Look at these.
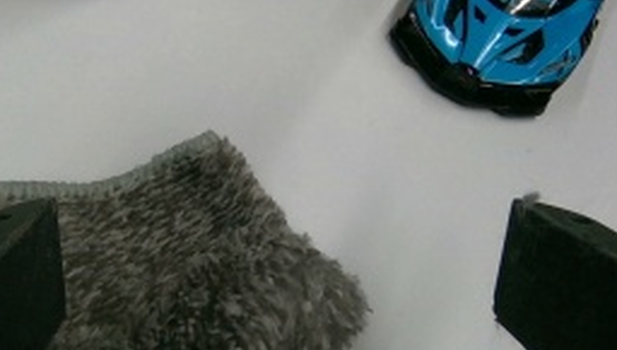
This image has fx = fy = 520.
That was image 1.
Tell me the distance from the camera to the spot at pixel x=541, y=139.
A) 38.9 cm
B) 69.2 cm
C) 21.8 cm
C)
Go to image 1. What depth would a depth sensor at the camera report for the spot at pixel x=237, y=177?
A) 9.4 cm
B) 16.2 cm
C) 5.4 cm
B)
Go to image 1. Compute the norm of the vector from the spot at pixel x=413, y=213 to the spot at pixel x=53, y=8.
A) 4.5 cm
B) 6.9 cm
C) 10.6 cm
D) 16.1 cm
D)
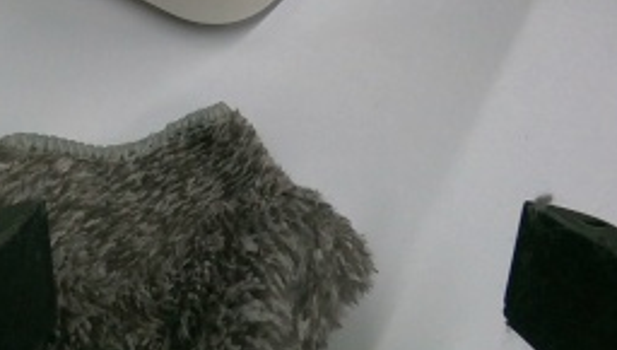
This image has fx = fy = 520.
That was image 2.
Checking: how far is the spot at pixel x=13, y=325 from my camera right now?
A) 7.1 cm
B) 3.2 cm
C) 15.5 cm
A)
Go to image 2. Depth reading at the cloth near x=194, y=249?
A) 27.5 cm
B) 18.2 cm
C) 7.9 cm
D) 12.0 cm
D)
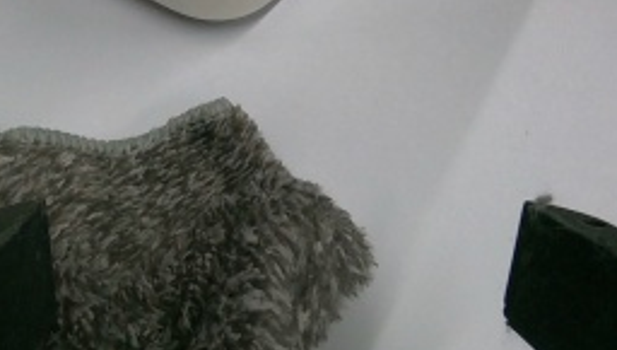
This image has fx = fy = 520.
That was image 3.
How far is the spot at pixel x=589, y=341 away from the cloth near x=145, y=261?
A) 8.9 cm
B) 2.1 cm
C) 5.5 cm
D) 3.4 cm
A)
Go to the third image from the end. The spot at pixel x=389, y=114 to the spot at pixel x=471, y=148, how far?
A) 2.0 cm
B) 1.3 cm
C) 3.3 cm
C)
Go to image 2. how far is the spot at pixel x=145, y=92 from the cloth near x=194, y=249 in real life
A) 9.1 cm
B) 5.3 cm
A)
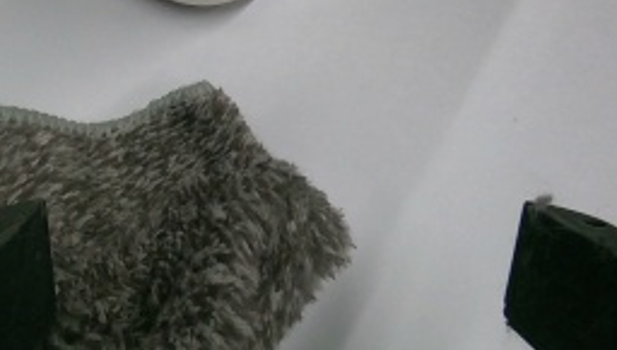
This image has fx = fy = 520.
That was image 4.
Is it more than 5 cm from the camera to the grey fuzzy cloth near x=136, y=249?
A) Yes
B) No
A)
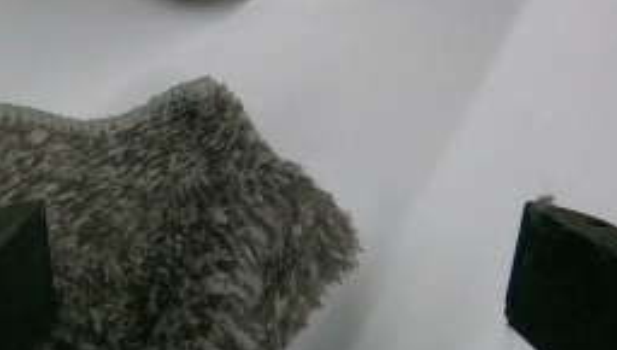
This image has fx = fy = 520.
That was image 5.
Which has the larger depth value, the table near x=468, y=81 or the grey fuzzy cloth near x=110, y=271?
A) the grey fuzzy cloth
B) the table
B)
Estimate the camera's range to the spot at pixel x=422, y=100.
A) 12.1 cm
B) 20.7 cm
B)
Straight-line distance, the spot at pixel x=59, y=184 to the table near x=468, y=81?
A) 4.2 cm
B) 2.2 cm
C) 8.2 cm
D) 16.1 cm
D)
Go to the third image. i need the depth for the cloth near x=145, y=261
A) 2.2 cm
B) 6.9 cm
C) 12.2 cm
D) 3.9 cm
C)
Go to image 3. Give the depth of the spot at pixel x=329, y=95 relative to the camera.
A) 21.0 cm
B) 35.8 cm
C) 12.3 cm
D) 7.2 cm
A)
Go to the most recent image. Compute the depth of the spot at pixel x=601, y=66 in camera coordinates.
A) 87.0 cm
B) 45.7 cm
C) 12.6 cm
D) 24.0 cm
D)
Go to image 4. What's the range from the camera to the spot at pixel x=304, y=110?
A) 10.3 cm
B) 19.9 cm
B)
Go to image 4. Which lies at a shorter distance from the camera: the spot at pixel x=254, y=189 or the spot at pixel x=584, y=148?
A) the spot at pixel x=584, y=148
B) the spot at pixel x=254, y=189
B)
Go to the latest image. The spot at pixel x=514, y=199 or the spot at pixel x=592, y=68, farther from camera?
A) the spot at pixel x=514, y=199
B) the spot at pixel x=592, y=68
B)
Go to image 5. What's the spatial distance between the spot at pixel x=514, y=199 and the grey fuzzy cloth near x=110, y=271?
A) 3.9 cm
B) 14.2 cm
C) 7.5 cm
B)
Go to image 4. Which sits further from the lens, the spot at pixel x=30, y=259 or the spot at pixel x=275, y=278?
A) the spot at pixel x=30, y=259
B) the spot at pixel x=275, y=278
B)
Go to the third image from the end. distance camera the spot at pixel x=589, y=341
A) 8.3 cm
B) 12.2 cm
A)
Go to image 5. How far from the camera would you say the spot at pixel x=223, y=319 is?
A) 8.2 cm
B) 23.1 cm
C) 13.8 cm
A)
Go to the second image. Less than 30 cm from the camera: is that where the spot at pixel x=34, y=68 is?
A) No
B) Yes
B)
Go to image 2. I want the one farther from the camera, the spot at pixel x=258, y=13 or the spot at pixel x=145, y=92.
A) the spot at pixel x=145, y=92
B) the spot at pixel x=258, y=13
B)
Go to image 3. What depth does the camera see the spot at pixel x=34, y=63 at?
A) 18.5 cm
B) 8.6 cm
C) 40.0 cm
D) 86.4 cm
A)
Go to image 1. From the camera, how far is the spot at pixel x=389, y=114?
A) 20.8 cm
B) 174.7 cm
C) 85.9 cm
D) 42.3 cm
A)
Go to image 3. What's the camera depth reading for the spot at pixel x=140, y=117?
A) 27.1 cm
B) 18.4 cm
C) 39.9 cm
B)
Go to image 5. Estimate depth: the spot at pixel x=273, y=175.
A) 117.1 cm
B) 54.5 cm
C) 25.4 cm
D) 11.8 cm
D)
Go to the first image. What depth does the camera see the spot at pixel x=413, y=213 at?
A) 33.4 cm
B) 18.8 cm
B)
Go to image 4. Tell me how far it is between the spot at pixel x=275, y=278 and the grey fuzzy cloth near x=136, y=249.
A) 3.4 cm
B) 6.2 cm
A)
